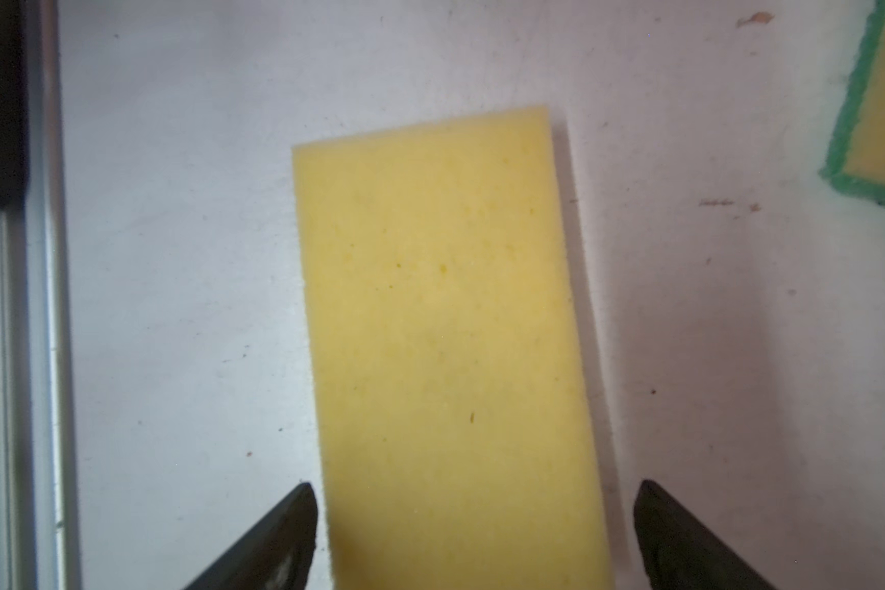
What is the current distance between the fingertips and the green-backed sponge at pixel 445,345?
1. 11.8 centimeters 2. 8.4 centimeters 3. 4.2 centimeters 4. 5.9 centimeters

3.

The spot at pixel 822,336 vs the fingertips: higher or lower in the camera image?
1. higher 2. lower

1.

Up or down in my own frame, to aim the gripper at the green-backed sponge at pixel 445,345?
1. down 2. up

2.

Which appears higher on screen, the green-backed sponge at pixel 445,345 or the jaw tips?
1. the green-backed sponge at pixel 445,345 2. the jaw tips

1.

